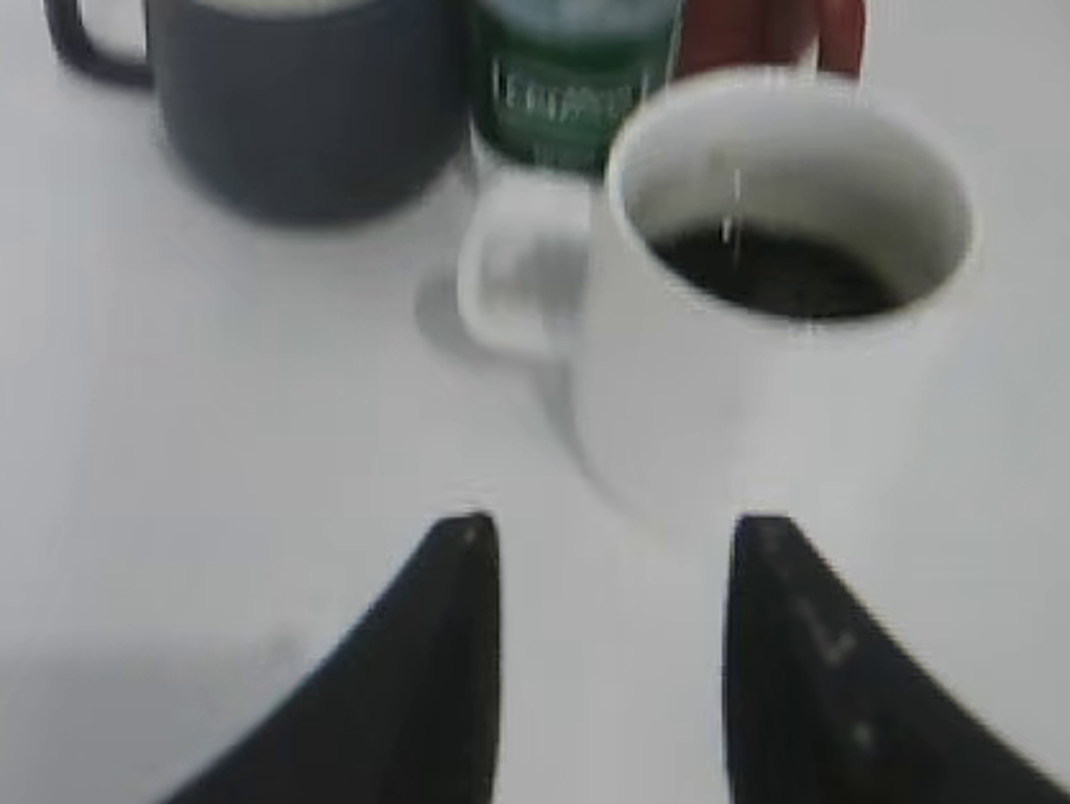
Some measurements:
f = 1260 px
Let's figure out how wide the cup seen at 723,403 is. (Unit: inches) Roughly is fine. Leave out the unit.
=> 4
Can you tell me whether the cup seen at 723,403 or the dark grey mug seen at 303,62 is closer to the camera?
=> cup
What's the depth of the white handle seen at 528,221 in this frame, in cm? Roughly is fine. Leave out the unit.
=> 29
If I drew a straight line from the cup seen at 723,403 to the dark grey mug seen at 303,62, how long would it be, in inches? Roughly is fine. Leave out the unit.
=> 6
